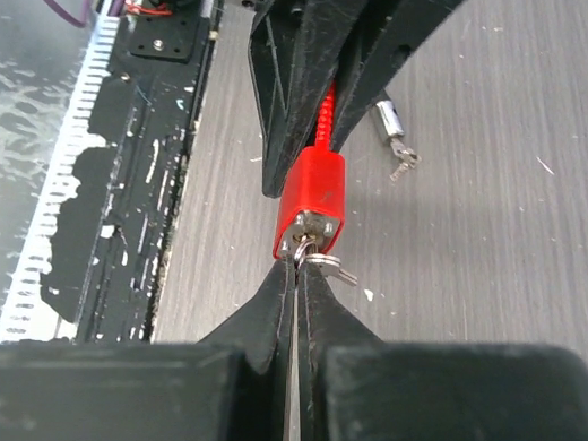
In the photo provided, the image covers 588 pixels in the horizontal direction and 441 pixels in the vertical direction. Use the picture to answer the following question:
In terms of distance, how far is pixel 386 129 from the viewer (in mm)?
457

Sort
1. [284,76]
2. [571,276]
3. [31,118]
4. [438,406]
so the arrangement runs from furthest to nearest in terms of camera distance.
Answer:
[31,118], [571,276], [284,76], [438,406]

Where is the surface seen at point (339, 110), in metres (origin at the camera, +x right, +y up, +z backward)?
(0.019, 0.045, -0.181)

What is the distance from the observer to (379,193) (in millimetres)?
451

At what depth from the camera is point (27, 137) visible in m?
0.460

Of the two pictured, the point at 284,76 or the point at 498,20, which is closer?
the point at 284,76

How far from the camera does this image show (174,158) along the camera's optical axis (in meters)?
0.460

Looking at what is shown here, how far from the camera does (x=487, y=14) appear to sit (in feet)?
1.769

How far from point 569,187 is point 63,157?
1.725 ft

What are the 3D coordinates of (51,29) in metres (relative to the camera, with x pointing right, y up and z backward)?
(-0.278, 0.219, -0.509)

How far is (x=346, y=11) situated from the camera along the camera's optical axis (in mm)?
155

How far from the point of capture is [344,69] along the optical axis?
18.0 centimetres

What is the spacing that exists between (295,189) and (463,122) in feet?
1.275

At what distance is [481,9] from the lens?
542mm

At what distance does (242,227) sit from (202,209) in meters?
0.044

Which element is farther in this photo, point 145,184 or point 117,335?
point 145,184

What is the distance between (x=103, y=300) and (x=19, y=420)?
1.347ft

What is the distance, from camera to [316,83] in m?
0.173

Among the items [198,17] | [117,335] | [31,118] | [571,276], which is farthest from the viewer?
[198,17]

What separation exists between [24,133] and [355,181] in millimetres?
347

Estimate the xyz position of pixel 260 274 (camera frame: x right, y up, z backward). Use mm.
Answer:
(-31, -51, -420)

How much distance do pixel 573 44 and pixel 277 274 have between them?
0.572 metres

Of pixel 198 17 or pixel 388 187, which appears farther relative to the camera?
pixel 198 17
